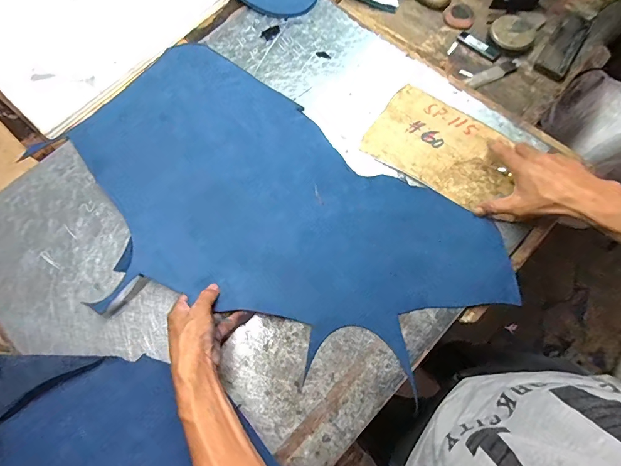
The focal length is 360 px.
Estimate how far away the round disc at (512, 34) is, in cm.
65.1
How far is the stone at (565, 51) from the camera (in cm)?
65.2
